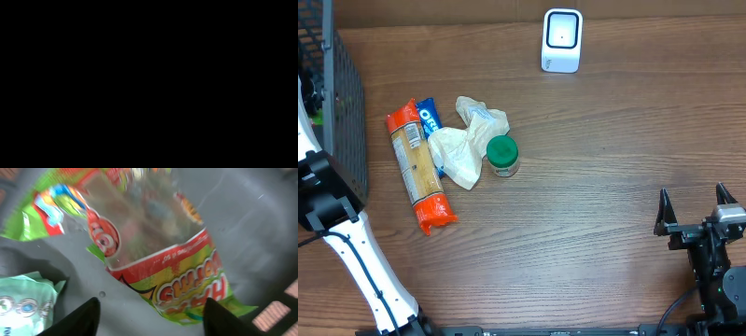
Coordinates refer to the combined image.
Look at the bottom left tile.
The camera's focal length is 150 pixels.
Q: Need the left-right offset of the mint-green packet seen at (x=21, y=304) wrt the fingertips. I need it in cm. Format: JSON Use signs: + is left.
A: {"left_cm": 10.3}
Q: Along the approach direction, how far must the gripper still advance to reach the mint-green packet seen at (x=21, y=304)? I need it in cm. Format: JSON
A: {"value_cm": 1.9}
